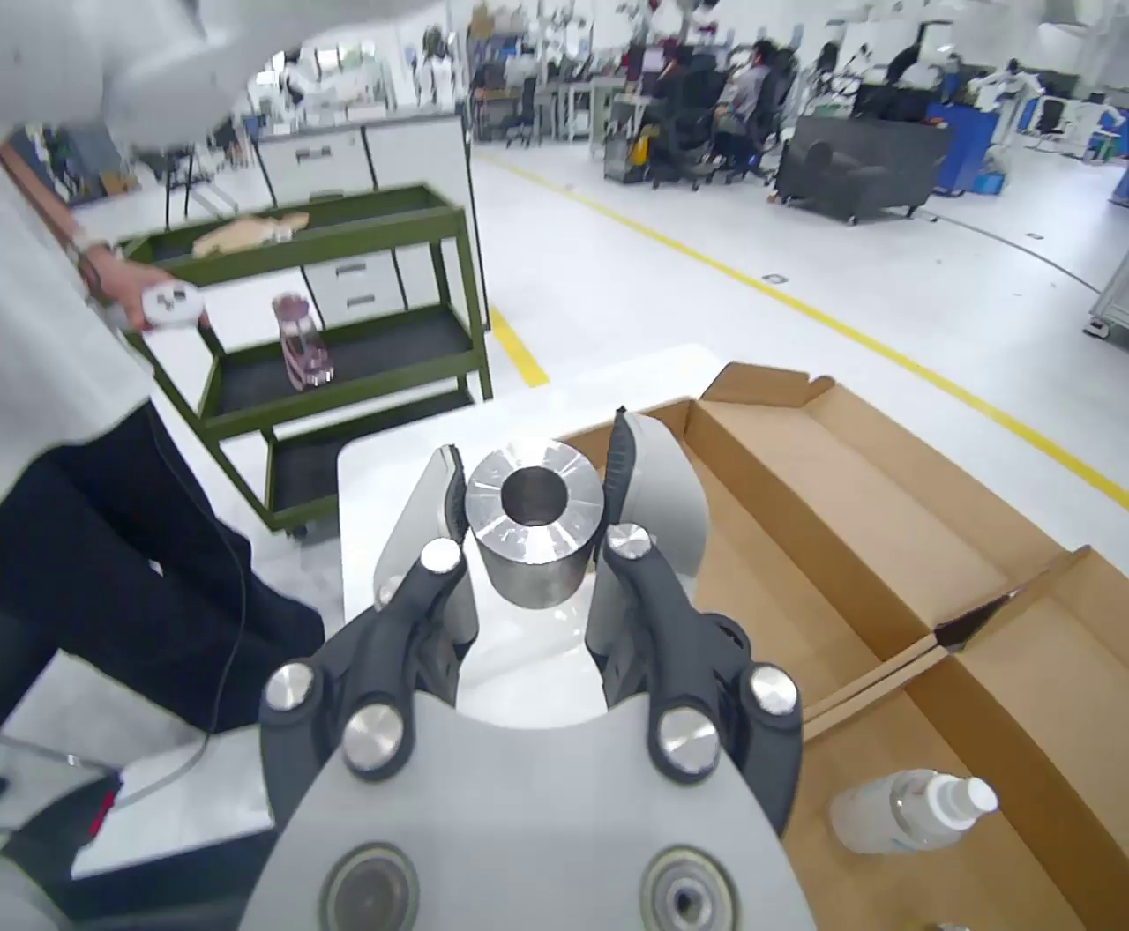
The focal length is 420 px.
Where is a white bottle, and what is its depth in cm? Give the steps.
Pixel: (908, 806)
Opposite edges: (908, 770), (919, 852)
Apparent size = sqrt((919 - 908)**2 + (852 - 770)**2) = 83 px
True size ~ 4.2 cm
Depth = focal length * true size / apparent size = 420 * 4.2 / 83 = 21.3 cm
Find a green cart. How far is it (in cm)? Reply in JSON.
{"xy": [365, 352], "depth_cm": 111.2}
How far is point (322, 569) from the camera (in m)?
1.13
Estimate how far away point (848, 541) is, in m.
0.35
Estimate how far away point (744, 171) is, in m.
3.61
